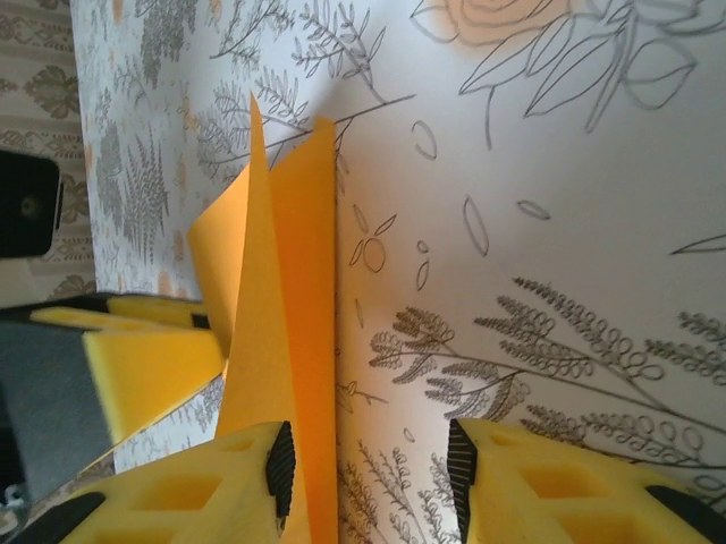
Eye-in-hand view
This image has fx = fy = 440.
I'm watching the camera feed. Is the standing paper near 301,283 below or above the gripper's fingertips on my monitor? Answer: above
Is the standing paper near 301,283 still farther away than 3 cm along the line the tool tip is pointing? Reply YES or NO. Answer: YES
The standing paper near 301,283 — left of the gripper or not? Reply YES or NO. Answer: YES
